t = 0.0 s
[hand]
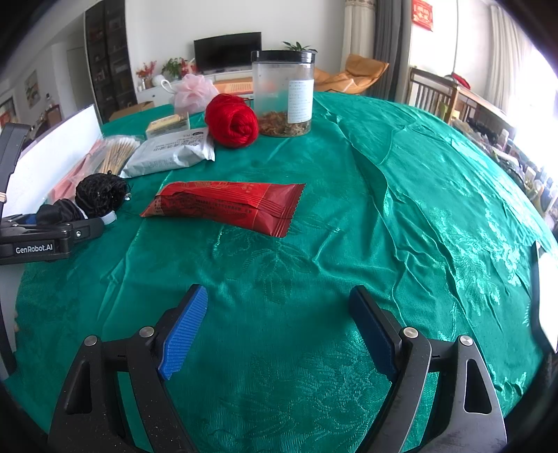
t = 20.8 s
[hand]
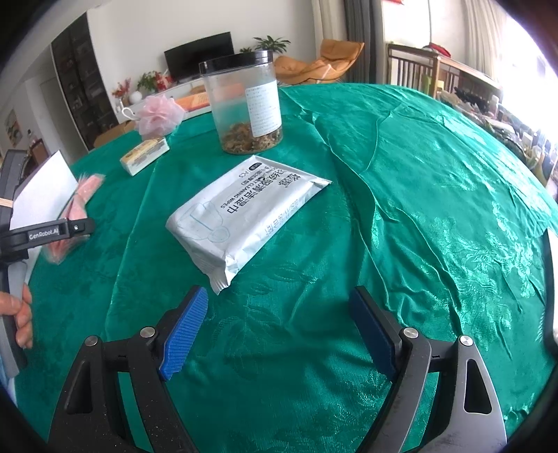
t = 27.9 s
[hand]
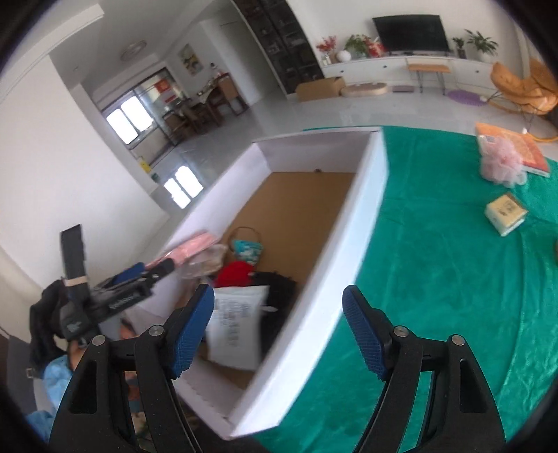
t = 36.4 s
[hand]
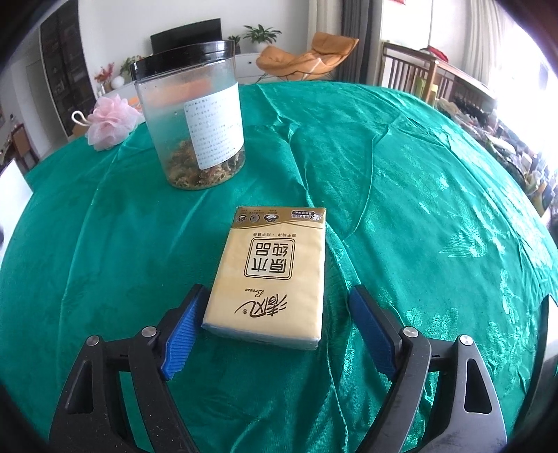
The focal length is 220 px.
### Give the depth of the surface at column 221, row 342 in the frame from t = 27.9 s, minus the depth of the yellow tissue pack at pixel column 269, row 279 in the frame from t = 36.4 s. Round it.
14 centimeters

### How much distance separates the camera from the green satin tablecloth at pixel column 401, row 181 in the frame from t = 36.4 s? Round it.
approximately 18 centimeters

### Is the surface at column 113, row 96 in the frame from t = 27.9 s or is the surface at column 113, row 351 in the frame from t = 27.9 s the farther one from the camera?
the surface at column 113, row 96 in the frame from t = 27.9 s

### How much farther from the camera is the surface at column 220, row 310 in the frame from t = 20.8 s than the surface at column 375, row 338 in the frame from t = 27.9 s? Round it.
5 centimeters

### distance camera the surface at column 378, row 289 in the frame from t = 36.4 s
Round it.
approximately 12 centimeters

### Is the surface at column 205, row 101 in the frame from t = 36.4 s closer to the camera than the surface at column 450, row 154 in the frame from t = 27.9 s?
yes

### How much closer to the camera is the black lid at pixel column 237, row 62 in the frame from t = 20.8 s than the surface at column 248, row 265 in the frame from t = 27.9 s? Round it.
19 centimeters

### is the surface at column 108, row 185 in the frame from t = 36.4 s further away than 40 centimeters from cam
no

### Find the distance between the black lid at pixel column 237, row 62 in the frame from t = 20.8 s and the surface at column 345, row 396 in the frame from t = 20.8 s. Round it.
approximately 27 centimeters

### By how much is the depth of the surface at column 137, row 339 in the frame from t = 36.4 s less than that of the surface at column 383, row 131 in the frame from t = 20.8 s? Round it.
19 centimeters

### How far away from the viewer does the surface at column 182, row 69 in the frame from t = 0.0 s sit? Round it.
approximately 203 centimeters

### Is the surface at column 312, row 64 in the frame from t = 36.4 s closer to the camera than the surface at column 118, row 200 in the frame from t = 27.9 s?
yes

